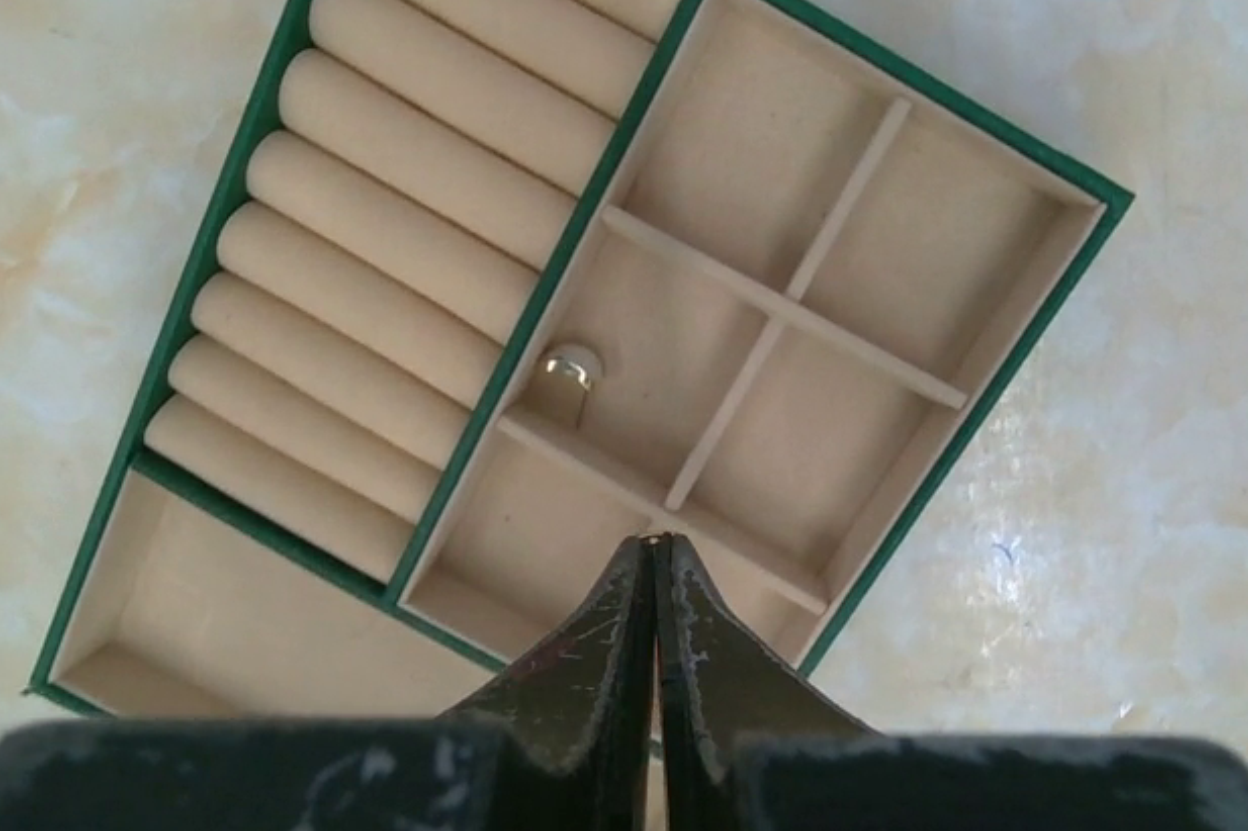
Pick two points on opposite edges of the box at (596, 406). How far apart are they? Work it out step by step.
True size ≈ 15.5 cm
Endpoints: (193, 250), (908, 527)
Apparent size = √((908 - 193)² + (527 - 250)²) = 767 px
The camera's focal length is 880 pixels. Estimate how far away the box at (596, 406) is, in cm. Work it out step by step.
Distance = focal length · true size / apparent size = 880 · 15.5 / 767 = 17.8 cm
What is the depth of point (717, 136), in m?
0.18
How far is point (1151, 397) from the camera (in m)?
0.19
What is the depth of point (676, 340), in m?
0.19
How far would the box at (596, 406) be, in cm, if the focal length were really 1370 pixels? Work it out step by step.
Distance = focal length · true size / apparent size = 1370 · 15.5 / 767 = 27.7 cm
